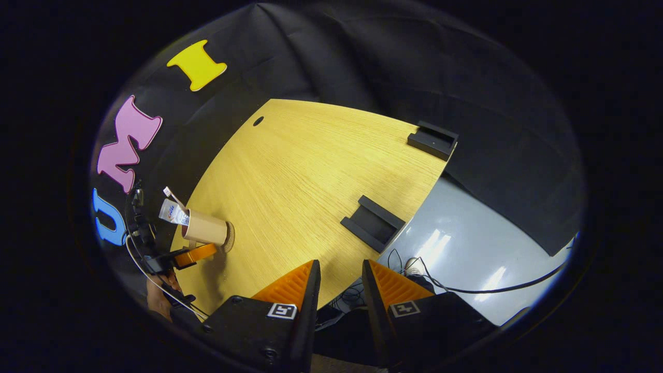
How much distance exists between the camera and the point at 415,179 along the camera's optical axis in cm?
21.1

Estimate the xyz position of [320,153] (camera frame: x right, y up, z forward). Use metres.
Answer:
(-0.024, 0.083, 0.315)

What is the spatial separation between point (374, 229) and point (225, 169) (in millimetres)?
525

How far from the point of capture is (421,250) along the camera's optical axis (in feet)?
2.714

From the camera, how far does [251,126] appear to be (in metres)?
0.554

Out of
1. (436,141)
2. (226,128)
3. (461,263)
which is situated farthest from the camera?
(461,263)

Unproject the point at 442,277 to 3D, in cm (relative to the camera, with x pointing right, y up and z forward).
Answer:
(64.1, -57.8, 68.8)

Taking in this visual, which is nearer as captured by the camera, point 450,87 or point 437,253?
point 450,87

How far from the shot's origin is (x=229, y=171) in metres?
0.462

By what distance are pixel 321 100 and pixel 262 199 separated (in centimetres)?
69.7

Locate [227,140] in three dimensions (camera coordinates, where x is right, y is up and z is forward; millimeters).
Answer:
(-487, 262, 617)

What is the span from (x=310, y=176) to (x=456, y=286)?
1.077 meters

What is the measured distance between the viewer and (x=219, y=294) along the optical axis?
27.4 centimetres

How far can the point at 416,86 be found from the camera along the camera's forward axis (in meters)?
0.388

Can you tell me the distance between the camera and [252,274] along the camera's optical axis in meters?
0.263

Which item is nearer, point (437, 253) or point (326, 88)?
point (326, 88)

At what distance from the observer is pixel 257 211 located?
1.070 feet

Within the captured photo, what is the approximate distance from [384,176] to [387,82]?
1.682 ft

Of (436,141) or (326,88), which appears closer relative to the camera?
(436,141)

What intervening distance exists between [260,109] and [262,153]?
396mm

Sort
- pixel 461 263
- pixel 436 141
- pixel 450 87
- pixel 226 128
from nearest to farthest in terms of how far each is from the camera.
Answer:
pixel 436 141 < pixel 450 87 < pixel 226 128 < pixel 461 263

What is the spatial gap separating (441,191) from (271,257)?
3.493 ft

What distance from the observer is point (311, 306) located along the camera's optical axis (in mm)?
76
